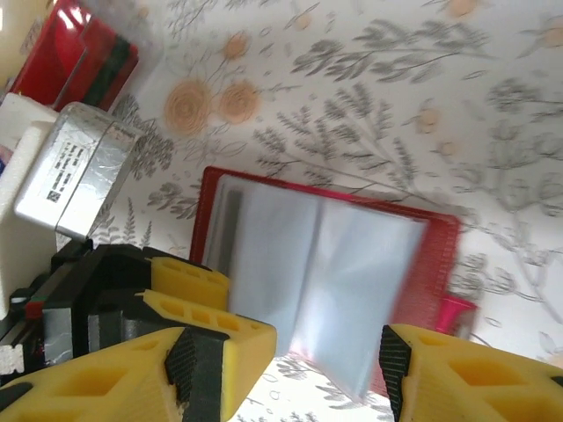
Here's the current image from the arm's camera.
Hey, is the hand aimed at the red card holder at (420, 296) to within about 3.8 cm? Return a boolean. False
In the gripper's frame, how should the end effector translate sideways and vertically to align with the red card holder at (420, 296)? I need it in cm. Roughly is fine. Right: 7 cm, down: 5 cm.
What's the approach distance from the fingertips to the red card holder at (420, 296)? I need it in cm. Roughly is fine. 8 cm.
